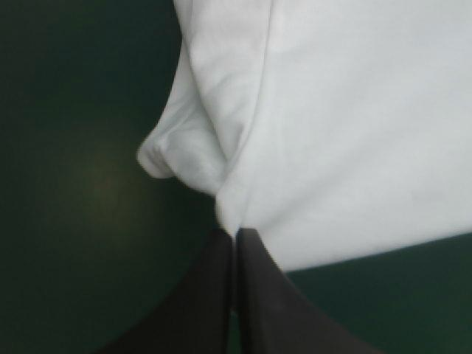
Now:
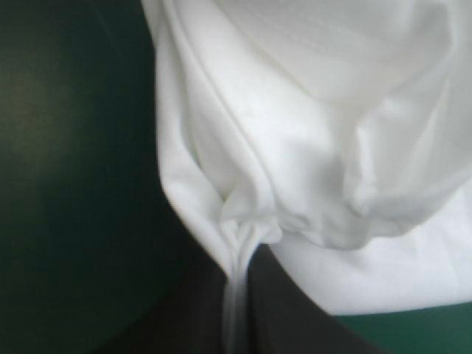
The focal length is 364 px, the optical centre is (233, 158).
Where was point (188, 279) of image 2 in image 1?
on the gripper
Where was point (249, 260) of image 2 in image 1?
on the gripper
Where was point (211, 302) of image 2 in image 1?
on the gripper
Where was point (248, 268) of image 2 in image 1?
on the gripper
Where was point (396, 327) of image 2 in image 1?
out of view
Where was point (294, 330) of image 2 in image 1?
on the gripper
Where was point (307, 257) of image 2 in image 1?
out of view
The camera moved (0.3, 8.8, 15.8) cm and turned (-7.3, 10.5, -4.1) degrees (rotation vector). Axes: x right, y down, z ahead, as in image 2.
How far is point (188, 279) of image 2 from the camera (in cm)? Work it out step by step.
In image 1: it moves with the camera, so can't triangulate
Depth ~ 8.5 cm
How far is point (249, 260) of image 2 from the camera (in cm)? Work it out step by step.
In image 1: it moves with the camera, so can't triangulate
Depth ~ 9.4 cm
